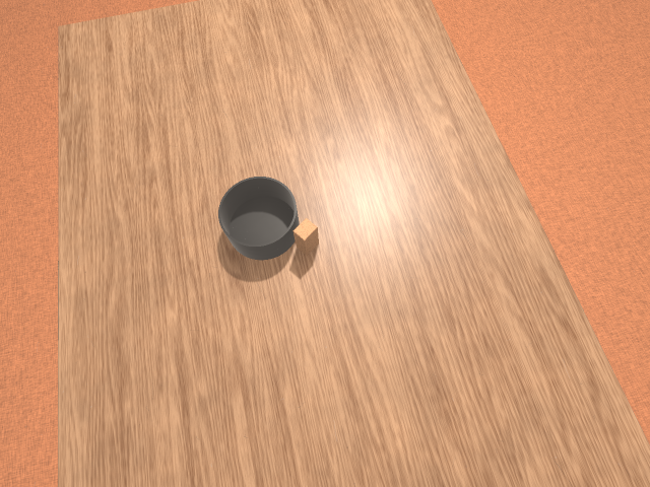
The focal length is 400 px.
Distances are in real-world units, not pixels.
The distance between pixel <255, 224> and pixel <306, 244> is 96 mm.
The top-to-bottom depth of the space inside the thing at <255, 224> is 49 mm.
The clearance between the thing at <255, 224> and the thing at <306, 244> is 6 mm.
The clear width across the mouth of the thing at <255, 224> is 96 mm.
